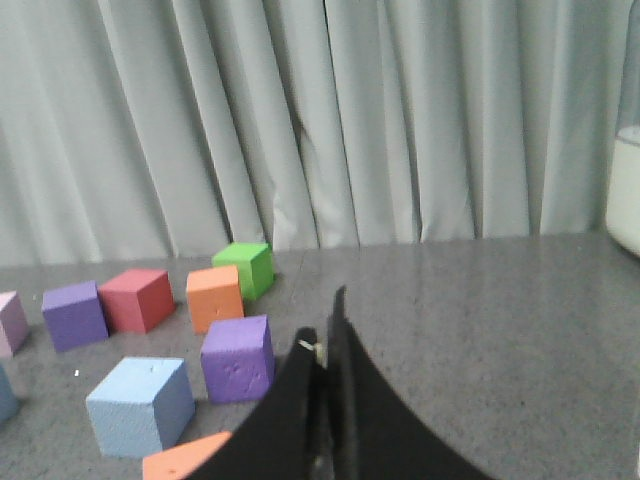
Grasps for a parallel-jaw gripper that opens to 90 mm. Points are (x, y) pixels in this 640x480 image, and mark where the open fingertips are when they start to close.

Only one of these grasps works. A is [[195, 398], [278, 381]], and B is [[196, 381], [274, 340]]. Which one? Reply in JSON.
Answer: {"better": "B", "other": "slips"}

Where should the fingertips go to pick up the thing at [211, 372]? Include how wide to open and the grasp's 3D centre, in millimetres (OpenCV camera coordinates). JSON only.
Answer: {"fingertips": [[194, 364], [285, 356]], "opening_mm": 90, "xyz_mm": [-75, 130, 484]}

